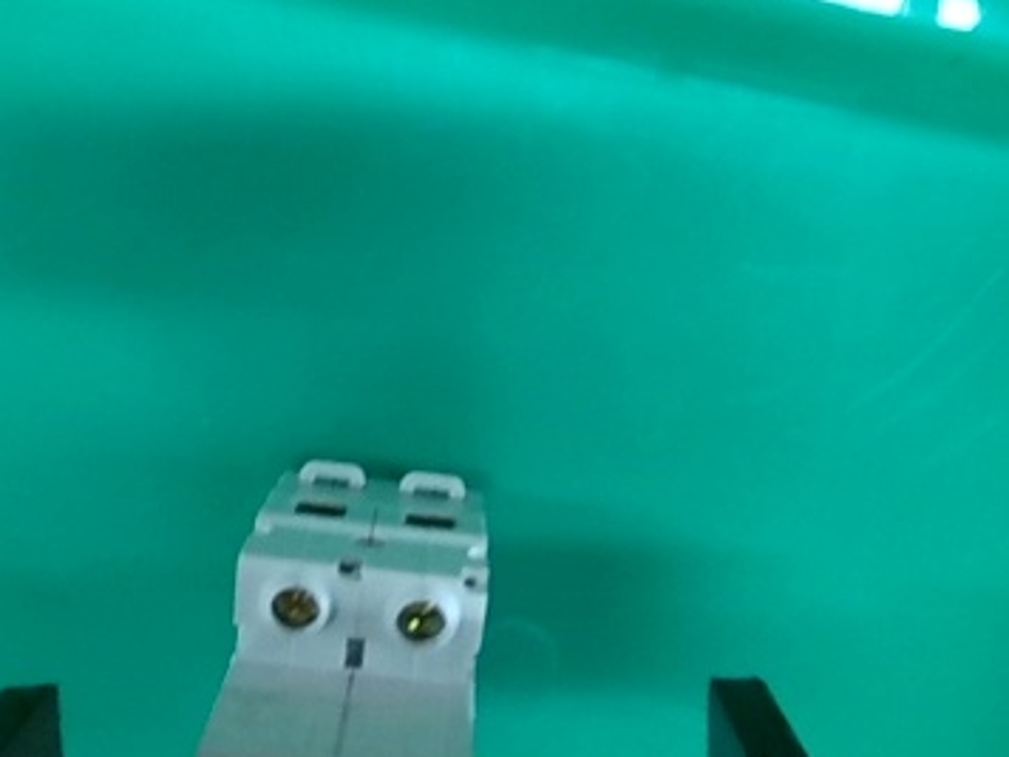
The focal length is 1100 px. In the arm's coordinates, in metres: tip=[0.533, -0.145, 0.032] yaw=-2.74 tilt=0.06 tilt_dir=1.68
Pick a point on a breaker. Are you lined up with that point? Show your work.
Breaker: at (350, 755)
Going straight down, the gripper lands at: (385, 701)
Offset right in the image: about -0.003 m
Offset up in the image: about 0.007 m (measured in the arm's xy plane; from this camera angle, the point appears below the landing spot)
Image right, in the arm's axes = (cos(yaw), sin(yaw)) = (cos(-2.74), sin(-2.74)) = (-0.920, -0.391)
Image up, in the arm's axes = (-sin(yaw), cos(yaw)) = (0.391, -0.920)
Move = offset right * image right + offset up * image up = -0.003 * (-0.920, -0.391) + 0.007 * (0.391, -0.920) = (0.005, -0.005) m
New position = tip + move = (0.533, -0.145) + (0.005, -0.005) = (0.538, -0.150) m
Length of the move = sqrt(0.005^2 + (-0.005)^2) = 0.007 m
Lined up (within 0.02 m)? 0.007 < 0.02, so yes
